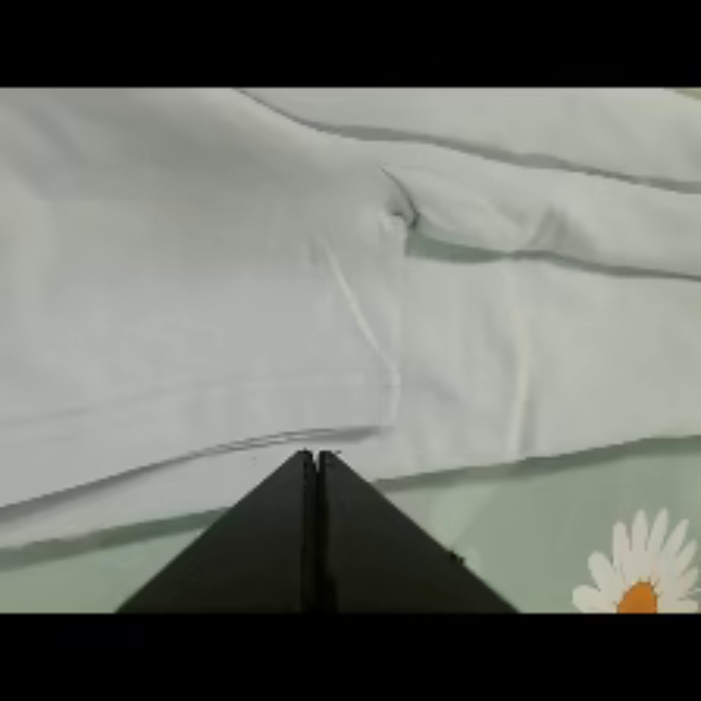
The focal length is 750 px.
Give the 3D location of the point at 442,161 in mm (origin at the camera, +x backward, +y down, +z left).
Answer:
(-298, -80, -46)

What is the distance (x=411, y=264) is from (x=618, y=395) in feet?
0.496

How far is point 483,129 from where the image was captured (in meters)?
0.307

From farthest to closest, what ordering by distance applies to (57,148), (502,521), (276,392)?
1. (502,521)
2. (276,392)
3. (57,148)

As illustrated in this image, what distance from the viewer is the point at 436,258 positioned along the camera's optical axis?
0.302 m

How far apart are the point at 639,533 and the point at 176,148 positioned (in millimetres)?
316

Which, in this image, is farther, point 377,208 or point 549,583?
point 549,583

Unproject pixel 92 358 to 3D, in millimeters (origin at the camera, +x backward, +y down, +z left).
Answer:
(-233, -1, 72)

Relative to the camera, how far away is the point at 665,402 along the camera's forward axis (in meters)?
0.402

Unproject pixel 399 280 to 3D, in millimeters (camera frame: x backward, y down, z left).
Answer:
(-294, -32, -28)

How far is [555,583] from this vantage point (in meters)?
0.371

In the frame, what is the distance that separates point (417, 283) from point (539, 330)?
0.249 feet

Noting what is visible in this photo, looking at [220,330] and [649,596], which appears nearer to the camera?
[220,330]

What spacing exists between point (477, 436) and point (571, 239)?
0.102 m

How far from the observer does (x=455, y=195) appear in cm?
30.3

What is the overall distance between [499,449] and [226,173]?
17.4 cm

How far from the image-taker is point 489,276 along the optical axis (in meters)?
0.320

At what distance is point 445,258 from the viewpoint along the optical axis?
305mm

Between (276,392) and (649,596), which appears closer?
(276,392)

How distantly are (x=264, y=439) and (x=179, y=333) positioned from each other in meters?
0.051

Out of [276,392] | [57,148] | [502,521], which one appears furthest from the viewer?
[502,521]

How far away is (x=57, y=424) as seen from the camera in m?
0.230

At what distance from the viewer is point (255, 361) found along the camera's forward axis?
0.866ft
